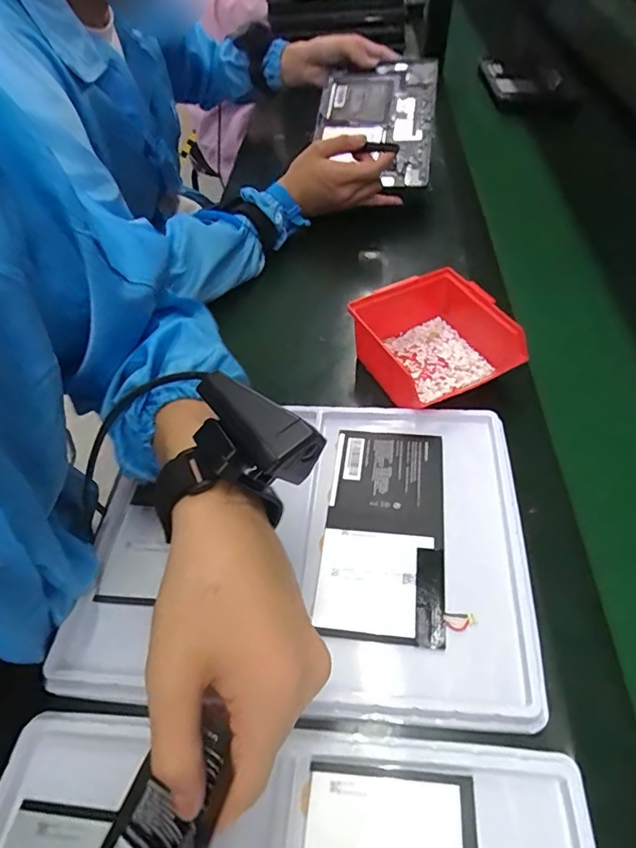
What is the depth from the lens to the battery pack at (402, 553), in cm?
37.0
